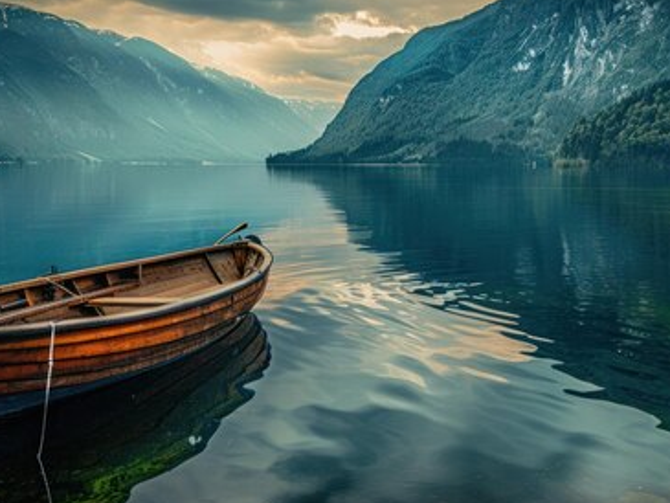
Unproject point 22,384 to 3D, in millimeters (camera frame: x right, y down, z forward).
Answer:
(-5399, 2308, 12492)

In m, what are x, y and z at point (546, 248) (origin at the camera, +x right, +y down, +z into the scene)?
(10.89, -0.14, 35.35)

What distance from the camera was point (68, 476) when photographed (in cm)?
1101

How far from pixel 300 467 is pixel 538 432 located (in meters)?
4.15

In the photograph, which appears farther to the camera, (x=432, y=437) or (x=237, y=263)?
(x=237, y=263)

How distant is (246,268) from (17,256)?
1970 centimetres

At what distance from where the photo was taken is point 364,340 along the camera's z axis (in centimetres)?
1866

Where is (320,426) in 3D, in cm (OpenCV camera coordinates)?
(-25, 318, 1275)

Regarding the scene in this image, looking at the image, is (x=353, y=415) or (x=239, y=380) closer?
(x=353, y=415)

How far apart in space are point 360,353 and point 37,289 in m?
7.91

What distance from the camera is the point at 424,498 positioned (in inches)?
381

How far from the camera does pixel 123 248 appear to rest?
40893 millimetres

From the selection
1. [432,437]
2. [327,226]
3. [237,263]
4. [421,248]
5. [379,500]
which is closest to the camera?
[379,500]

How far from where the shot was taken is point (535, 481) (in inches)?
394

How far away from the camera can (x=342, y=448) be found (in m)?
11.6

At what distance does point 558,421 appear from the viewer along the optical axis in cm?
1234

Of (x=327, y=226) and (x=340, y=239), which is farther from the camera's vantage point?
(x=327, y=226)

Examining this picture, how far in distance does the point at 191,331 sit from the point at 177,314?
38.1 inches

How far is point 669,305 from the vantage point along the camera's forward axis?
21307 mm

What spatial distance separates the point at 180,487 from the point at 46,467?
2.47m

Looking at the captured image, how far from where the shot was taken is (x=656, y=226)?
43120 mm

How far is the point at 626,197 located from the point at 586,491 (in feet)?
223

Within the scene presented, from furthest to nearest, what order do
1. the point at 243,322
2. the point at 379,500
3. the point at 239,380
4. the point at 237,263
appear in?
1. the point at 237,263
2. the point at 243,322
3. the point at 239,380
4. the point at 379,500
